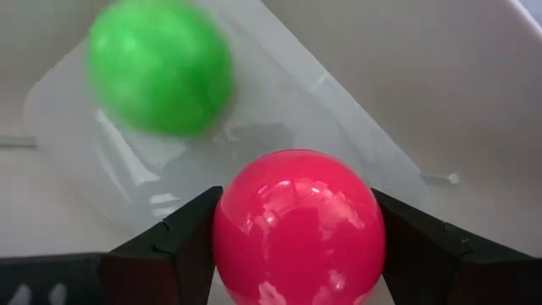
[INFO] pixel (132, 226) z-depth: 13.0 cm
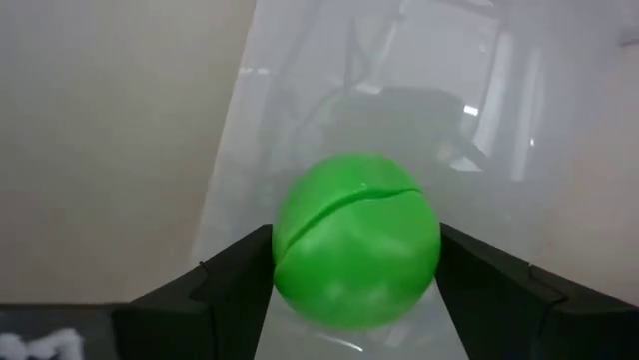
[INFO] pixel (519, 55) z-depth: 11.2 cm
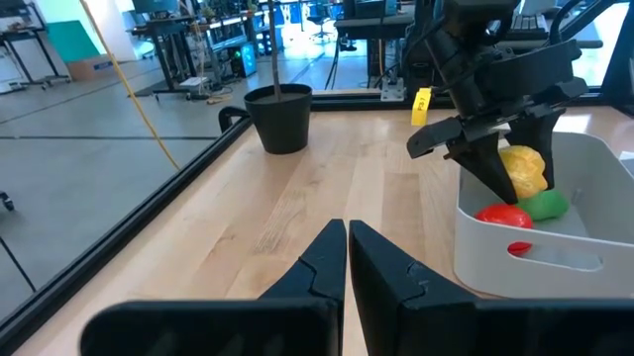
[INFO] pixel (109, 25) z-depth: 524.0 cm
